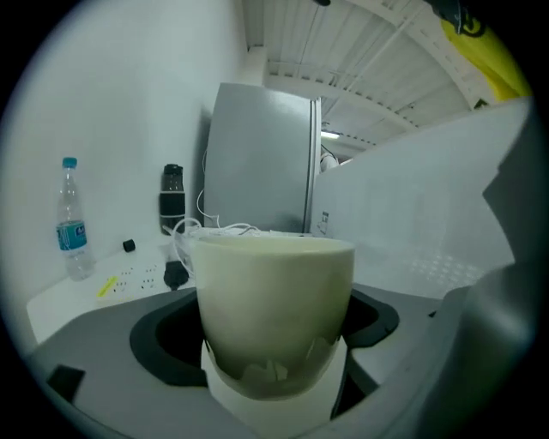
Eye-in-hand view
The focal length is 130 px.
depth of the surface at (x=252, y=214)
About 59.6 cm.
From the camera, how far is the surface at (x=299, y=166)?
About 60.4 cm.
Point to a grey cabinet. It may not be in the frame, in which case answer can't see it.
(x=262, y=158)
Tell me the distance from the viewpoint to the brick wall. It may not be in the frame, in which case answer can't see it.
can't see it
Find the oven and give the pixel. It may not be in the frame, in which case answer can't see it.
can't see it
